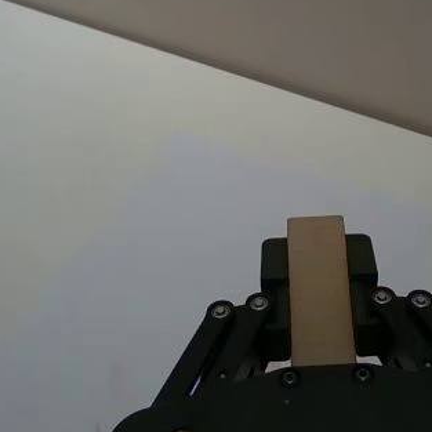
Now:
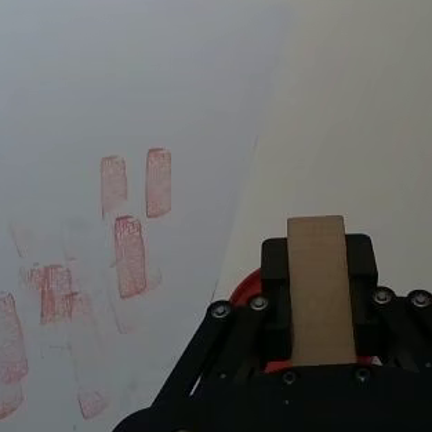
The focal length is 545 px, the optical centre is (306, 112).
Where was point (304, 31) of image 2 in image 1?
out of view
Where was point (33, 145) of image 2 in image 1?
[182, 314]
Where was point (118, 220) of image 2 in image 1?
hidden
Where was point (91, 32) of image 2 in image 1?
[243, 200]
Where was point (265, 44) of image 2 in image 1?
[404, 242]
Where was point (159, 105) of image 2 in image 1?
hidden
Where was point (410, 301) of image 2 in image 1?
on the gripper
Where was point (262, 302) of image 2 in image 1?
on the gripper
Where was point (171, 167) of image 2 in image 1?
hidden
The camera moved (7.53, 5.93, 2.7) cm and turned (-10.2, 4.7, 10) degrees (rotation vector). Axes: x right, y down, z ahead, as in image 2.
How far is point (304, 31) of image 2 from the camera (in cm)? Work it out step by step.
Same point in image 1: out of view, so can't triangulate
Depth: about 38.5 cm
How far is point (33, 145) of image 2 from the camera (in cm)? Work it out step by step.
Same point in image 1: (182, 314)
Lens distortion: small
With the camera's turn undone = (182, 314) rotated by (10.2, -4.7, -10) degrees = (170, 234)
Shift in x = 170 - 33 = 137 px
Pixels from centre = 170 - 306 = -136 px
Depth = (focal length * move right - pixels from centre * move ahead) / shift = (545 * 7.53 - (-136) * 2.7) / 137 = (4103.85 - (-367.2)) / 137 = 4471.05 / 137 = 32.6 cm
